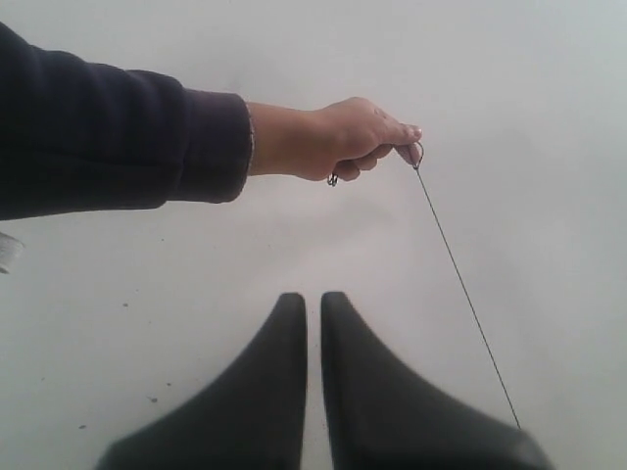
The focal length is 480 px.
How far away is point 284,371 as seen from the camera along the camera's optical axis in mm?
78

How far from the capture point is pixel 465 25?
39.7 centimetres

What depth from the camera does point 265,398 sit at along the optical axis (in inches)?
2.69

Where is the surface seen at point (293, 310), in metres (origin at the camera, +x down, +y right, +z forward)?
(0.021, -0.004, 0.104)

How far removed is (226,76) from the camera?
13.02 inches

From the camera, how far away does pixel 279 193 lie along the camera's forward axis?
306mm

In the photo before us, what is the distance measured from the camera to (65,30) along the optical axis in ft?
1.045

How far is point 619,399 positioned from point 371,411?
310 mm

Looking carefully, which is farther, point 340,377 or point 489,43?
point 489,43

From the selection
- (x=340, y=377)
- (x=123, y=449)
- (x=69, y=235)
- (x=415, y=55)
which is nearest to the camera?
(x=123, y=449)

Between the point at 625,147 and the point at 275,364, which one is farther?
the point at 625,147

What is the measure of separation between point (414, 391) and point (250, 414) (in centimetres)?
2.5

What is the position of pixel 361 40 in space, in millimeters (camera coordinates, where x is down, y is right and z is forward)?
(-131, 38, 368)

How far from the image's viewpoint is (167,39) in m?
0.331

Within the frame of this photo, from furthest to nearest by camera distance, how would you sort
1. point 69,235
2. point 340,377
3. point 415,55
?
point 415,55 > point 69,235 > point 340,377

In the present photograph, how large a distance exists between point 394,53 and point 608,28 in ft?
0.703

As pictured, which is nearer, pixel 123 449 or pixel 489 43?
pixel 123 449

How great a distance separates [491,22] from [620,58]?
4.68 inches

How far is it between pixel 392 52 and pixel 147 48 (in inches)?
7.00

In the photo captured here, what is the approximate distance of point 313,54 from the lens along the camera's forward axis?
354mm

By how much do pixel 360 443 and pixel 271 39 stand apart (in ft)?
1.096

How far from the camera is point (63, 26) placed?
0.320 m

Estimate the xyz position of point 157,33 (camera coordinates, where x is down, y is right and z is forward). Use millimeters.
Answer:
(-123, -105, 332)
